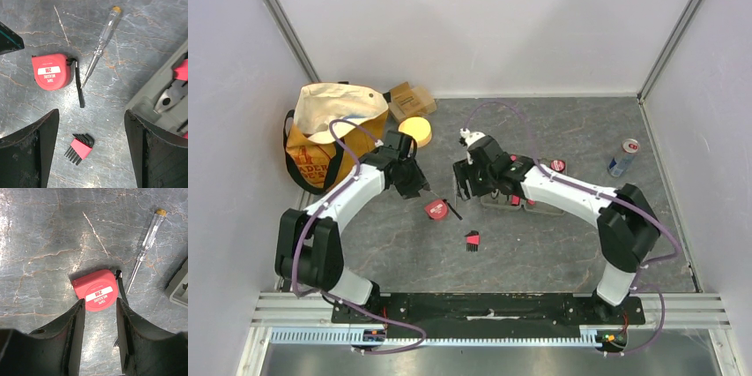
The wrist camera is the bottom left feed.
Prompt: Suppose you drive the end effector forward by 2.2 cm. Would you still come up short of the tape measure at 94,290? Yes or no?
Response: Yes

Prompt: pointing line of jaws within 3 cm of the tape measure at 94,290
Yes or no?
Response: No

